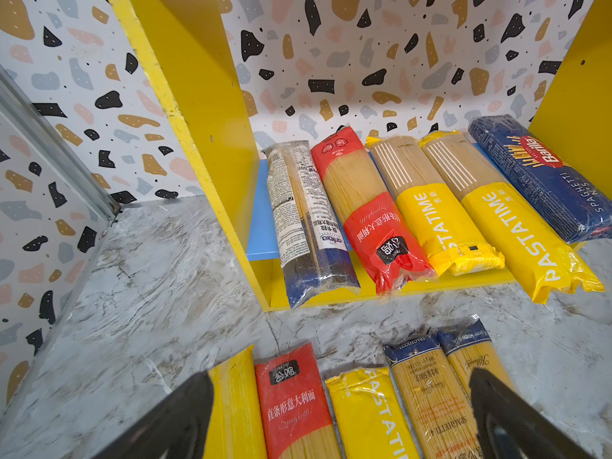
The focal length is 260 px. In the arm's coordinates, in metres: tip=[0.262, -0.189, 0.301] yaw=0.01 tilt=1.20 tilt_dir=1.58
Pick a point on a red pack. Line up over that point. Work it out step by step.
Red pack: at (295, 412)
Going straight down, the gripper lands: below the image
Offset right in the image ≈ -0.053 m
Offset up in the image ≈ 0.043 m
Image right, in the arm's axes = (cos(yaw), sin(yaw)) = (cos(0.01), sin(0.01)) = (1.000, 0.010)
Image up, in the arm's axes = (-sin(yaw), cos(yaw)) = (-0.010, 1.000)
Move = offset right × image right + offset up × image up = -0.053 × (1.000, 0.010) + 0.043 × (-0.010, 1.000) = (-0.053, 0.042) m
Target = tip + move = (0.262, -0.189) + (-0.053, 0.042) = (0.209, -0.147) m
Length of the move = √((-0.053)² + 0.042²) = 0.068 m
Lined up to begin with (within 0.02 m)? 0.068 ≥ 0.02, so no
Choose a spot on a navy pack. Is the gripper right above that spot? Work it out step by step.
Navy pack: at (578, 211)
Going straight down, the gripper lands: below the image
Offset right in the image ≈ 0.289 m
Offset up in the image ≈ 0.205 m
Image right, in the arm's axes = (cos(yaw), sin(yaw)) = (cos(0.01), sin(0.01)) = (1.000, 0.010)
Image up, in the arm's axes = (-sin(yaw), cos(yaw)) = (-0.010, 1.000)
Move = offset right × image right + offset up × image up = 0.289 × (1.000, 0.010) + 0.205 × (-0.010, 1.000) = (0.287, 0.208) m
Target = tip + move = (0.262, -0.189) + (0.287, 0.208) = (0.549, 0.019) m
Length of the move = √(0.287² + 0.208²) = 0.354 m
Lined up (within 0.02 m)? 0.354 ≥ 0.02, so no
